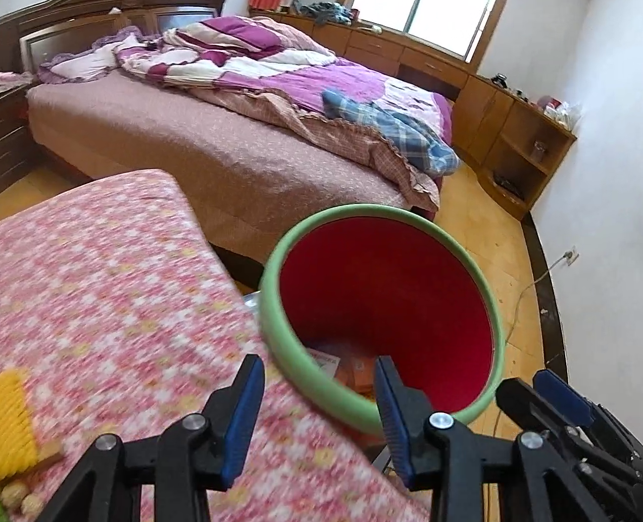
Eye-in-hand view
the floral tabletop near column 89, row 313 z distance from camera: 20 cm
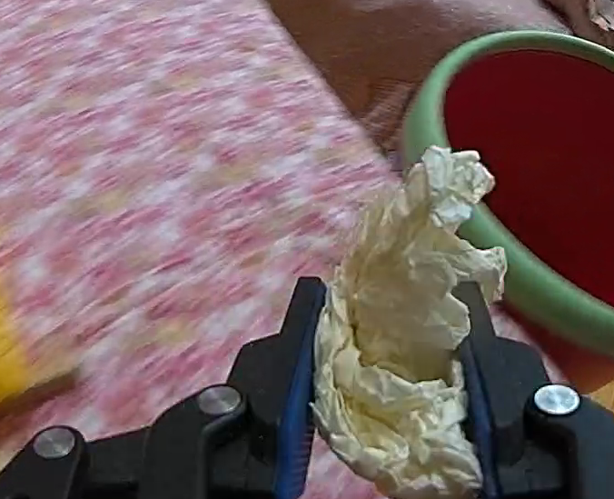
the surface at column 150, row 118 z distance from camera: 27 cm
